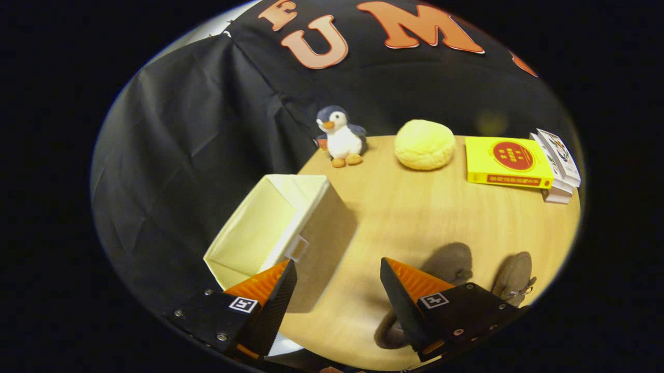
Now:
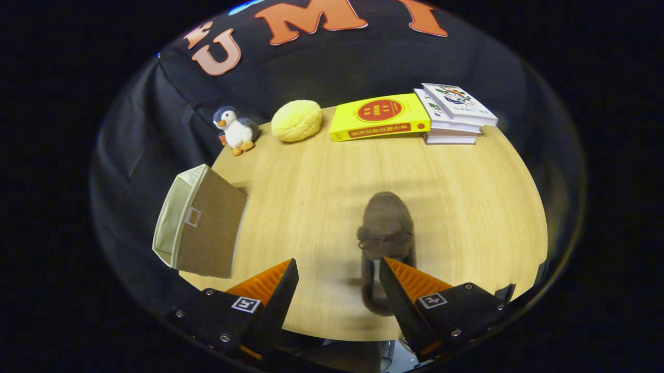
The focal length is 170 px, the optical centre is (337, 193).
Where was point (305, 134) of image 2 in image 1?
[436, 165]
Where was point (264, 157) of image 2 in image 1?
[378, 179]
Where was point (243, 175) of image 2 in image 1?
[349, 194]
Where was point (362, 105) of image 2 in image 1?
[494, 144]
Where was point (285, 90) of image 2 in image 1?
[396, 103]
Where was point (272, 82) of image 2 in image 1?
[386, 90]
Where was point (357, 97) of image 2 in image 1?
[475, 129]
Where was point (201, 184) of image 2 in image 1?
[315, 209]
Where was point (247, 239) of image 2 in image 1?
[350, 281]
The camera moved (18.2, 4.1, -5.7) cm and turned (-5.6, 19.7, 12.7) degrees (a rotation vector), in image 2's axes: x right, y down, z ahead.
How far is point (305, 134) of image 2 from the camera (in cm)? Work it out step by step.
In image 1: (436, 165)
Lens distortion: too large to triangulate
Depth by eye ~ 47.3 cm
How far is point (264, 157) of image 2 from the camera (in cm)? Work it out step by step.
In image 1: (378, 179)
Lens distortion: too large to triangulate
Depth by eye ~ 51.9 cm
